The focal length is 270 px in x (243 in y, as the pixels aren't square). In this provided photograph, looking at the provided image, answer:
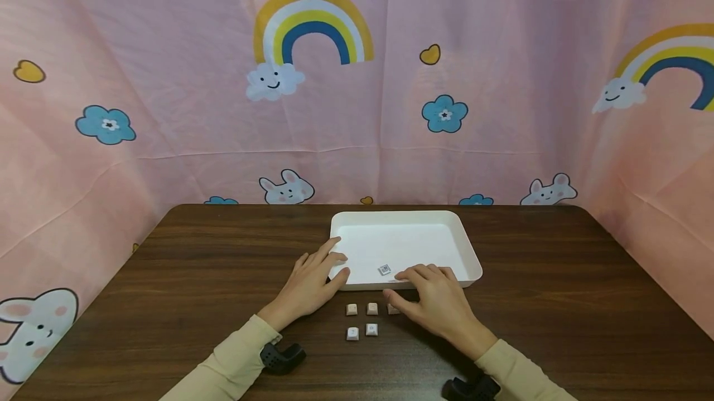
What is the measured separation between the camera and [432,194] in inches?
25.41

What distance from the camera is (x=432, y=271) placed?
16.65 inches

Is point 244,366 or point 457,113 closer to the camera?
point 244,366

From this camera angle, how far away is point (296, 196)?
0.640 m

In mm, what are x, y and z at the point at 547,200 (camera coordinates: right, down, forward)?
(447, 4, 666)

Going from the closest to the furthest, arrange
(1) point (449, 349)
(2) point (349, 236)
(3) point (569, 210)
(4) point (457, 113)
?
1. (1) point (449, 349)
2. (4) point (457, 113)
3. (2) point (349, 236)
4. (3) point (569, 210)

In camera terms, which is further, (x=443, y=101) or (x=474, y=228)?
(x=474, y=228)

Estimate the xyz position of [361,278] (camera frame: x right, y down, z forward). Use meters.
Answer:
(-0.012, 0.184, 0.562)

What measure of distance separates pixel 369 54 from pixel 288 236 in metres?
0.412

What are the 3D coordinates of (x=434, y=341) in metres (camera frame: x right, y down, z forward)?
(0.102, 0.241, 0.409)

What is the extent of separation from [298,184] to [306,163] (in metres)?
0.072

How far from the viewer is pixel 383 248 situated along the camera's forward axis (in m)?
0.564

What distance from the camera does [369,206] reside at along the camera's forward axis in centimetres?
66.5

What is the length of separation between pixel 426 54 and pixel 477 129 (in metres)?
0.185

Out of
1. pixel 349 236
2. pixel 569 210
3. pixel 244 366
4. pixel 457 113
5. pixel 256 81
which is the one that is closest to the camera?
pixel 244 366

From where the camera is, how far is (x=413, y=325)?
0.429 m

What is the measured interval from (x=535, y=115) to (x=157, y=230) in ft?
2.695

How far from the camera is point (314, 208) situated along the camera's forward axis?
0.647m

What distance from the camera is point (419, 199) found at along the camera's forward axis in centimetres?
65.5

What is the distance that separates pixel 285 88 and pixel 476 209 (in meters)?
0.512

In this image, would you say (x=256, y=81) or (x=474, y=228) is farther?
(x=474, y=228)

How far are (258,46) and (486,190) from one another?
0.559 metres

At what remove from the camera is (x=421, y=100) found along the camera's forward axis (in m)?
0.488
